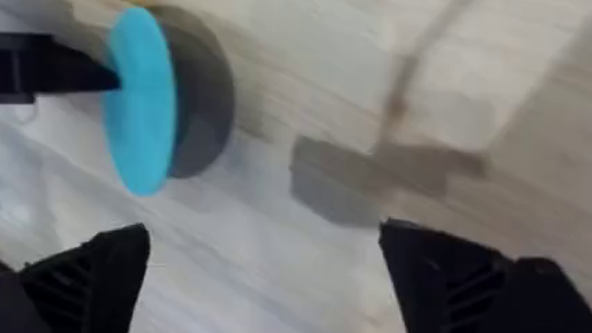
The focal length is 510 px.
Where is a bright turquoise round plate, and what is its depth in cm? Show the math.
Location: (142, 103)
Edge pixels: (140, 9), (140, 194)
Size in pixels = 194 - 9 = 185 px
Real size ≈ 11.5 cm
Distance = focal length · real size / size in pixels = 510 · 11.5 / 185 = 31.7 cm
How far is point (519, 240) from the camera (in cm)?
25.8
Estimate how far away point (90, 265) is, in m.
0.161
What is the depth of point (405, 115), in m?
0.267
